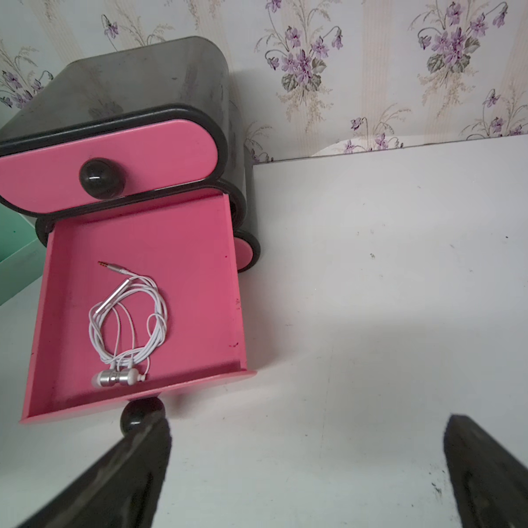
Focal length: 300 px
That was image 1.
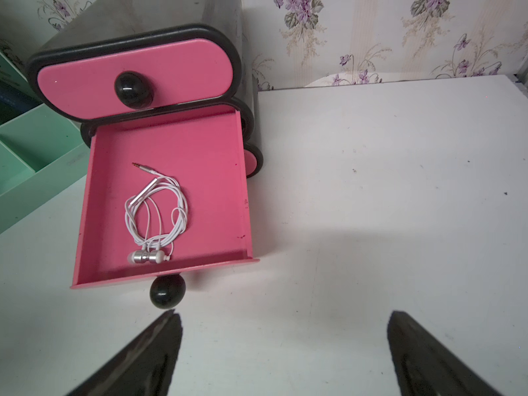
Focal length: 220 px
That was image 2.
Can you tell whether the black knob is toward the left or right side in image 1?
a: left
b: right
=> a: left
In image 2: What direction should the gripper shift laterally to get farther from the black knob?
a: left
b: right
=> b: right
